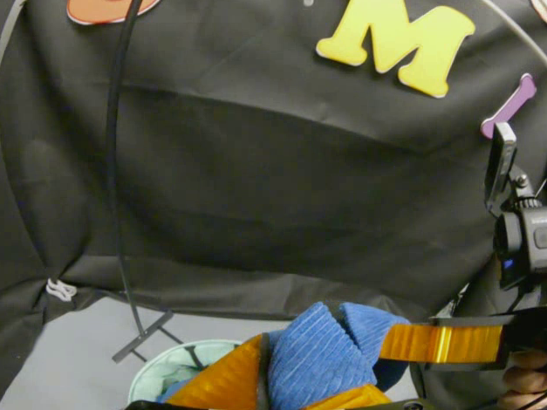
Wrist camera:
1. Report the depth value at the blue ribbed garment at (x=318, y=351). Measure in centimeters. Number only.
9.4
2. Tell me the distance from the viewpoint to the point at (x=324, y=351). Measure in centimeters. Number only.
9.4
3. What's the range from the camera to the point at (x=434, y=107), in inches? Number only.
20.9
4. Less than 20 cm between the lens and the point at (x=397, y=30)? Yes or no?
no
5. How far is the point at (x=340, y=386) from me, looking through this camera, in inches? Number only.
3.0
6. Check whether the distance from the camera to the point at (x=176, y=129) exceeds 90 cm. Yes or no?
no
